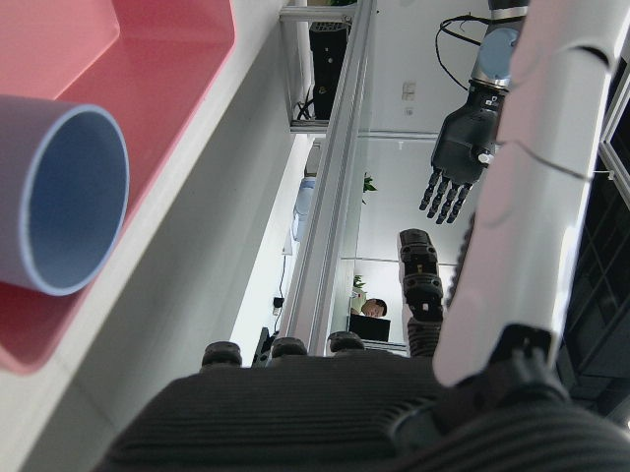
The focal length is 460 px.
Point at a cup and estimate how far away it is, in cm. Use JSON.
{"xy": [64, 171], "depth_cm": 20.7}
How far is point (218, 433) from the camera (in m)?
0.076
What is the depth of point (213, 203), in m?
0.648
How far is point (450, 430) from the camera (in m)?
0.073
